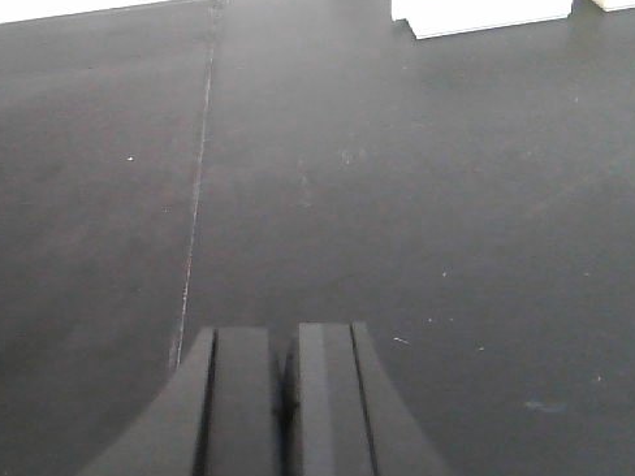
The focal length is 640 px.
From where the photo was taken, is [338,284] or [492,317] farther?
[338,284]

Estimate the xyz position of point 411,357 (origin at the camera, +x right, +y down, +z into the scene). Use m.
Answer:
(0.041, 0.052, 0.286)

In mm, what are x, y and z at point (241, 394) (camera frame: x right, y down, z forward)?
(-11, 23, 93)

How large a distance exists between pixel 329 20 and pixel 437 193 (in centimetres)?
30.8

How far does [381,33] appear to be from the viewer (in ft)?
1.886

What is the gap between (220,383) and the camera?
0.095 m

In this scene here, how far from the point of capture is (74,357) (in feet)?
0.994

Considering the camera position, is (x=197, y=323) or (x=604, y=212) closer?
(x=197, y=323)

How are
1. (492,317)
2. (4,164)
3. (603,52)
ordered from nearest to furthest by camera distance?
(492,317) < (4,164) < (603,52)

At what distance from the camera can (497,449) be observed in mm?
249

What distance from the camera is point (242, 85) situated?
52.3cm

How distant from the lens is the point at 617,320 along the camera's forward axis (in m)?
0.293

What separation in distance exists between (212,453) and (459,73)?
1.492 ft

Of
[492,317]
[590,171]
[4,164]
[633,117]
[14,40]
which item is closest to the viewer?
[492,317]

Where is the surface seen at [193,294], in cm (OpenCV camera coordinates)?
(-6.4, 2.9, 33.0)

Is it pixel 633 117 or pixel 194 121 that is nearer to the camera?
pixel 633 117

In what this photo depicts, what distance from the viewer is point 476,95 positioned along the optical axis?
0.464 meters

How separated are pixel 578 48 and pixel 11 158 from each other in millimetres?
438

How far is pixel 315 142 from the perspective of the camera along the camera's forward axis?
43.8cm

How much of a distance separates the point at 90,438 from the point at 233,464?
0.690 ft

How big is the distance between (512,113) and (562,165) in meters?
0.068

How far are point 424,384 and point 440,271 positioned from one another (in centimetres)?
7.1

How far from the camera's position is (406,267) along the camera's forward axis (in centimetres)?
33.1
